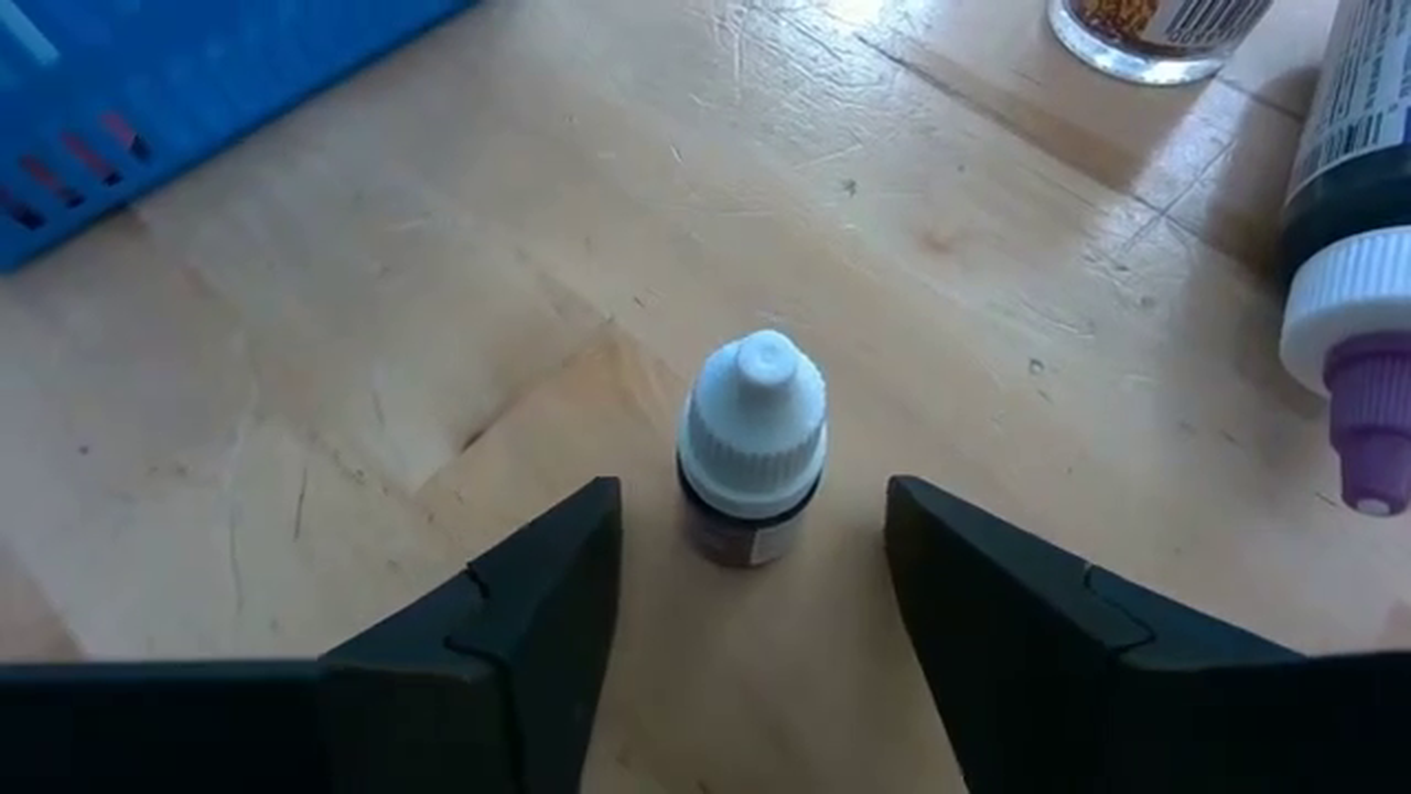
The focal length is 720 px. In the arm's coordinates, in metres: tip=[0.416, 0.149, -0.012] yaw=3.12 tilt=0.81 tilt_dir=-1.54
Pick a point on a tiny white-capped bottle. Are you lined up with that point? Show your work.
Tiny white-capped bottle: pixel (750, 448)
Spot straight below the gripper: (770, 517)
Error right in the picture: about -0.003 m
Error up in the picture: about -0.001 m
Picture right, in the arm's axes = (cos(yaw), sin(yaw)) = (cos(3.12), sin(3.12)) = (-1.000, 0.022)
Picture up, in the arm's axes = (-sin(yaw), cos(yaw)) = (-0.022, -1.000)
Move = error right * picture right + error up * picture up = -0.003 * (-1.000, 0.022) + (-0.001) * (-0.022, -1.000) = (0.003, 0.001) m
Target = tip + move = (0.416, 0.149) + (0.003, 0.001) = (0.419, 0.150) m
Length of the move = sqrt(0.003^2 + 0.001^2) = 0.003 m
Lined up (within 0.02 m)? 0.003 < 0.02, so yes
